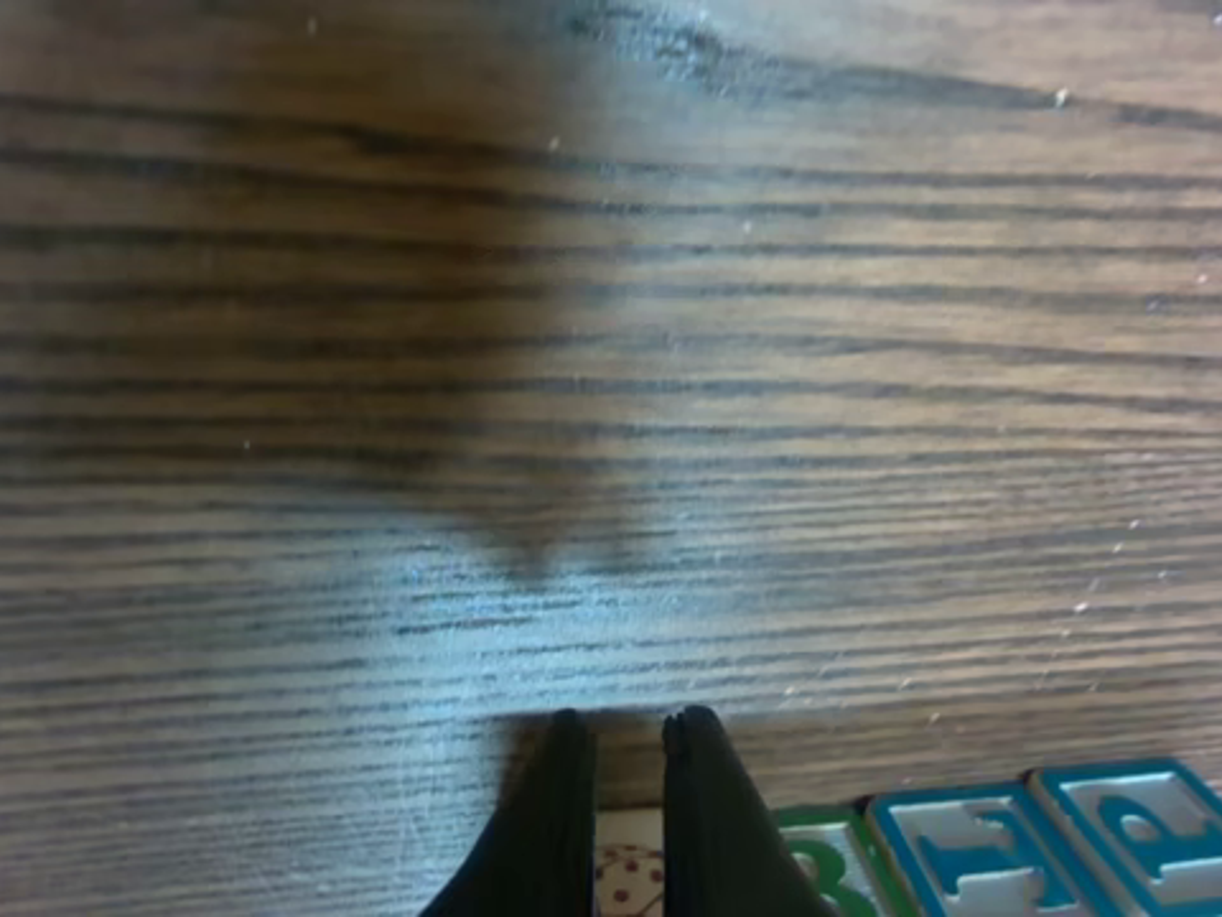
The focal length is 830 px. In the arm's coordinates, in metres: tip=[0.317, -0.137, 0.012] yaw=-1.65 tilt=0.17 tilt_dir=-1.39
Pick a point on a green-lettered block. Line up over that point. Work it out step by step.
Green-lettered block: at (826, 874)
Going straight down, the gripper lands at: (587, 640)
Offset right in the picture ≈ 0.035 m
Offset up in the picture ≈ -0.039 m
Picture right, in the arm's axes = (cos(yaw), sin(yaw)) = (cos(-1.65), sin(-1.65)) = (-0.079, -0.997)
Picture up, in the arm's axes = (-sin(yaw), cos(yaw)) = (0.997, -0.079)
Move = offset right · picture right + offset up · picture up = 0.035 · (-0.079, -0.997) + (-0.039) · (0.997, -0.079) = (-0.042, -0.032) m
Target = tip + move = (0.317, -0.137) + (-0.042, -0.032) = (0.275, -0.169) m
Length of the move = √((-0.042)² + (-0.032)²) = 0.053 m
Lined up before the move (within 0.02 m)? 0.053 ≥ 0.02, so no
